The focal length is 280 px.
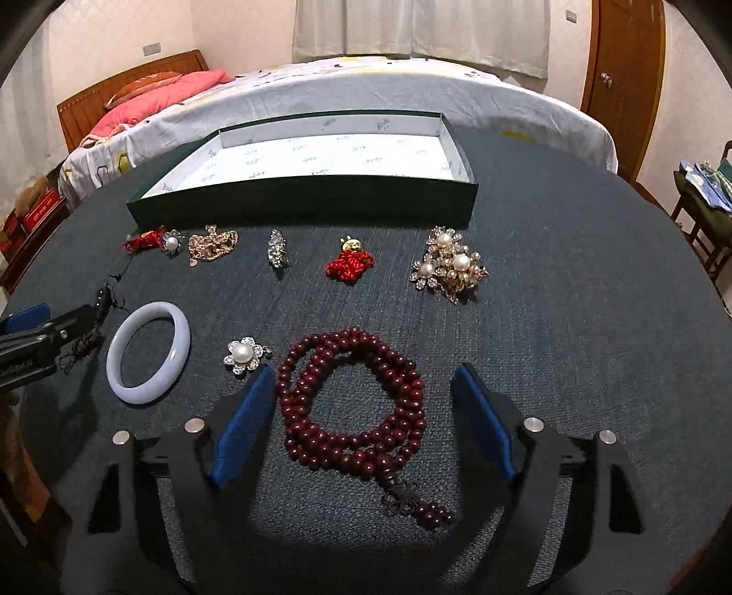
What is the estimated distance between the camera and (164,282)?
173mm

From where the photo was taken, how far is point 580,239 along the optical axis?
191 millimetres

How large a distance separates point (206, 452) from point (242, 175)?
294 millimetres

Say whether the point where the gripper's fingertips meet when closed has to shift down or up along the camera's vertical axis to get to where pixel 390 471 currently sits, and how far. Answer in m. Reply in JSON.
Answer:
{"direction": "down", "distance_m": 0.032}

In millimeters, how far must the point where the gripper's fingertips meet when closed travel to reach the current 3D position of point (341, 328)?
27

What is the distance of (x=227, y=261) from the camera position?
0.597ft

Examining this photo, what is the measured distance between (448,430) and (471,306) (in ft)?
0.232

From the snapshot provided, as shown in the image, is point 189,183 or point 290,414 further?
point 189,183

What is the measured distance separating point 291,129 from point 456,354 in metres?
0.364

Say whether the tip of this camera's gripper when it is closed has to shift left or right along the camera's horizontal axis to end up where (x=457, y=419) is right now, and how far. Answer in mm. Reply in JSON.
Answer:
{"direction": "right", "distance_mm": 39}

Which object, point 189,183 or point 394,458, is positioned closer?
point 394,458

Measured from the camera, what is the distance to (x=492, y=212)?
0.692 feet

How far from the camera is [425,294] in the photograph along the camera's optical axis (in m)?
0.155

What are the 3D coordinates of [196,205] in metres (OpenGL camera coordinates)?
(-0.144, 0.077, -0.202)

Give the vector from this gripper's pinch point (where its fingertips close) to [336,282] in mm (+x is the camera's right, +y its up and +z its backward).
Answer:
(-18, 44, -35)

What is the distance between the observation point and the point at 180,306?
0.512 feet

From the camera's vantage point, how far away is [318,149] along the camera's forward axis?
0.303 m

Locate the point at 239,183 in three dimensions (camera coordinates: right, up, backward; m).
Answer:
(-0.094, 0.084, -0.184)

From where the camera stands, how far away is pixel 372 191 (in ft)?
0.600

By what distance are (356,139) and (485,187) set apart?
17.6 centimetres

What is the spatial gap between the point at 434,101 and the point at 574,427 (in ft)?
1.836

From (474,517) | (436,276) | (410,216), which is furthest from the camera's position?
(410,216)

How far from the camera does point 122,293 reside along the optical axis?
0.168m

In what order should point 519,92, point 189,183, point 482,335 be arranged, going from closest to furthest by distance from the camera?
1. point 482,335
2. point 189,183
3. point 519,92

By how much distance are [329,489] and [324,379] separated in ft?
0.167

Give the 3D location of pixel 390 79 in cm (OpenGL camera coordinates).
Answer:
(4.8, 42.2, -43.3)

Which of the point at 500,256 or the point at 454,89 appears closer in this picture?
the point at 500,256
